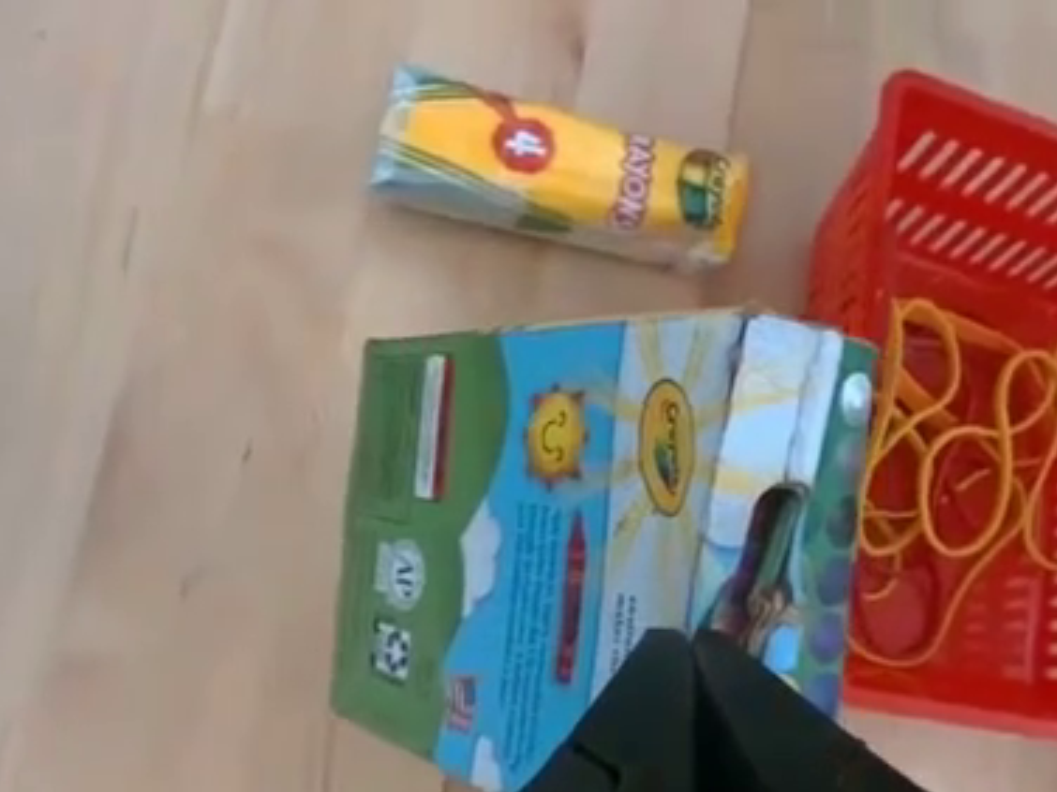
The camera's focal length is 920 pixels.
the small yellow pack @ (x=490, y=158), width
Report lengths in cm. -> Looks like 2.9 centimetres.
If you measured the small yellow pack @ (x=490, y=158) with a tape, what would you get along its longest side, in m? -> Probably 0.092 metres.
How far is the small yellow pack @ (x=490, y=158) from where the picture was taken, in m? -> Depth: 0.221 metres.
